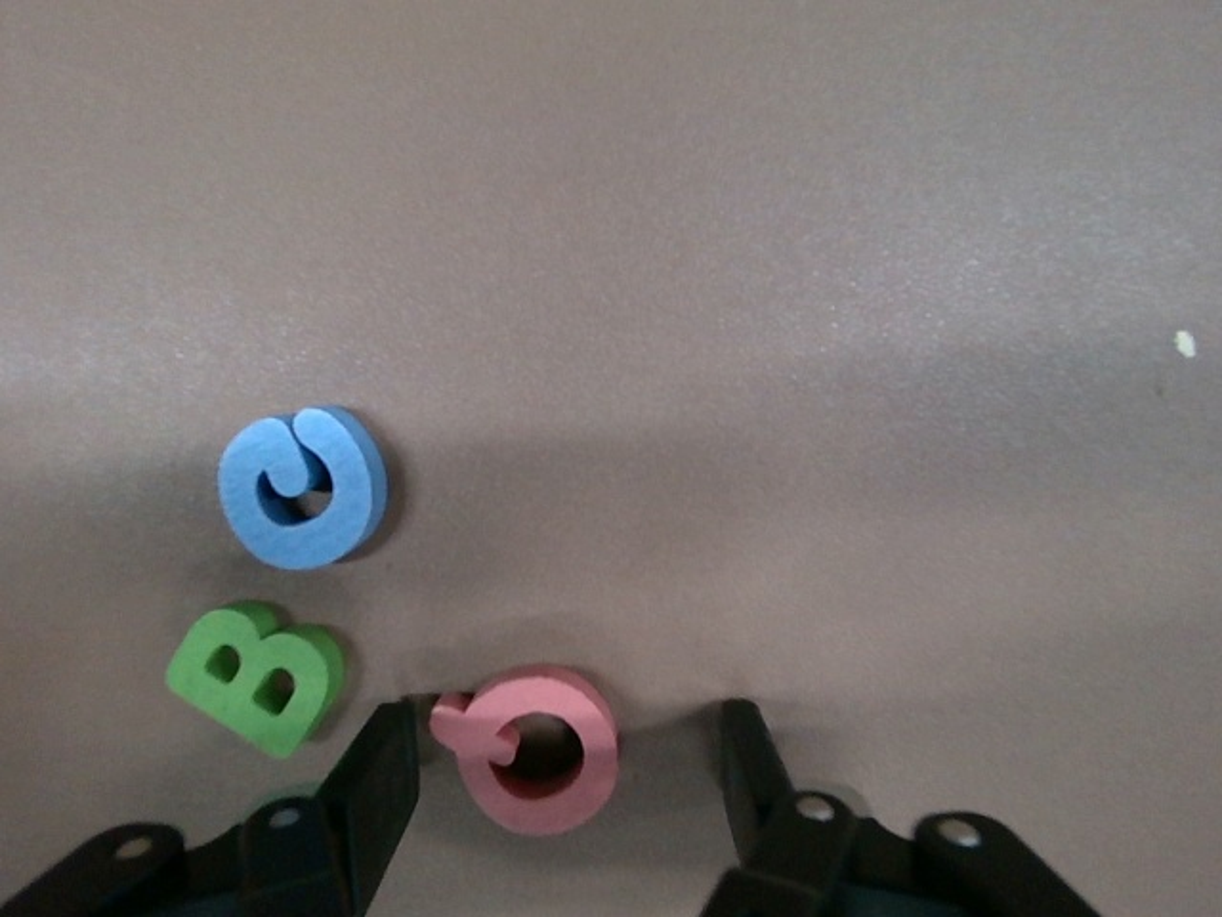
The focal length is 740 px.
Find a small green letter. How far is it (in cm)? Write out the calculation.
Location: (270, 682)
Opposite edges: (193, 625), (326, 711)
Apparent size = √((326 − 193)² + (711 − 625)²) = 158 px
Real size ≈ 3.2 cm
Depth = focal length × real size / apparent size = 740 × 3.2 / 158 = 15.0 cm
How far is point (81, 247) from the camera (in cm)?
15.1
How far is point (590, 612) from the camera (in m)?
0.151
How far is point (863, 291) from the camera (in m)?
0.143
